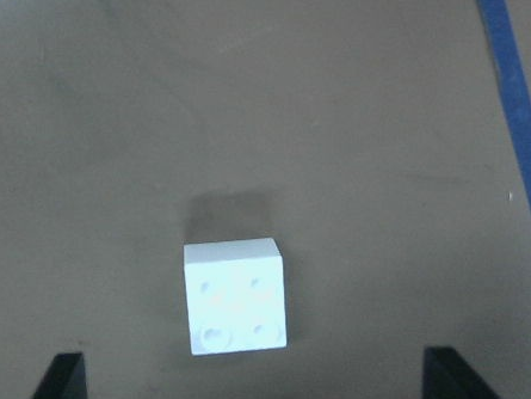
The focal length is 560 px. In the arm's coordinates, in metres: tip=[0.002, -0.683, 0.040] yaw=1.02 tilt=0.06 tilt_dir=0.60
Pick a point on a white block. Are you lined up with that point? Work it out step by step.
White block: at (235, 281)
Spot straight below the gripper: (243, 332)
Gap right in the picture ≈ -0.002 m
Gap up in the picture ≈ 0.016 m
Picture right, in the arm's axes = (cos(yaw), sin(yaw)) = (cos(1.02), sin(1.02)) = (0.523, 0.852)
Picture up, in the arm's axes = (-sin(yaw), cos(yaw)) = (-0.852, 0.523)
Move = gap right * picture right + gap up * picture up = -0.002 * (0.523, 0.852) + 0.016 * (-0.852, 0.523) = (-0.015, 0.007) m
Goal = tip + move = (0.002, -0.683) + (-0.015, 0.007) = (-0.013, -0.676) m
Length of the move = sqrt((-0.015)^2 + 0.007^2) = 0.017 m
Lined up (within 0.02 m)? 0.017 < 0.02, so yes
